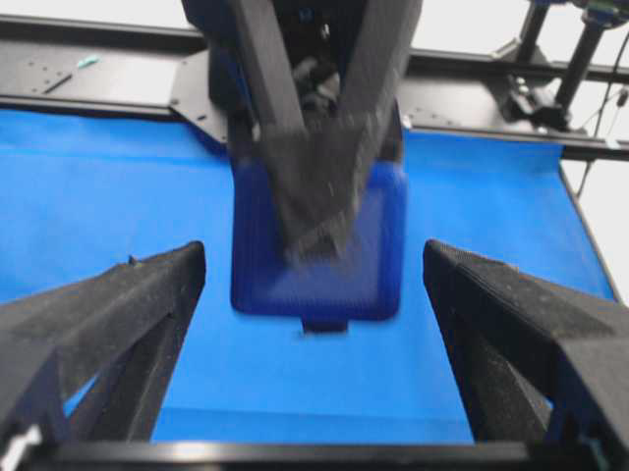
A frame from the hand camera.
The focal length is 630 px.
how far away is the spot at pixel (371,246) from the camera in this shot around 14.4 cm
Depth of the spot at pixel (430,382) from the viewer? around 46.1 cm
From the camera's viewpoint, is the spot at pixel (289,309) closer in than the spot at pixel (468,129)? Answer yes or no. yes
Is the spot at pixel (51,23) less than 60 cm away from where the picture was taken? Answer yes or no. no
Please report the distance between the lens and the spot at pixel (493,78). around 78.7 cm
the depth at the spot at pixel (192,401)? around 43.0 cm
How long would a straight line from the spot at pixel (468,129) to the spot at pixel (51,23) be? around 50.6 cm
